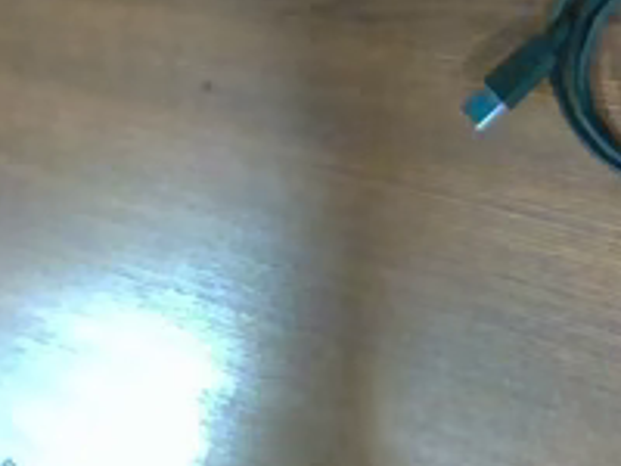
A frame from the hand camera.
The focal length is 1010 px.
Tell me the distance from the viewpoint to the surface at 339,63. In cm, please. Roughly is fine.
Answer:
The surface at 339,63 appears at a camera distance of 41 centimeters.
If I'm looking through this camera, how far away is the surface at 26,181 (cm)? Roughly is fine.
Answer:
The surface at 26,181 has a depth from the camera of 53 centimeters.
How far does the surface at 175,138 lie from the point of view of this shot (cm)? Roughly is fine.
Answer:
From the lens, the surface at 175,138 is about 47 centimeters away.
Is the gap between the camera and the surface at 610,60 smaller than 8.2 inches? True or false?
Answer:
False
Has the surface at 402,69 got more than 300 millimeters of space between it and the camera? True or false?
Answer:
True
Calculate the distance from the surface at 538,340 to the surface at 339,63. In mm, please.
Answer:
The vector from the surface at 538,340 to the surface at 339,63 has a length of 134 millimeters.
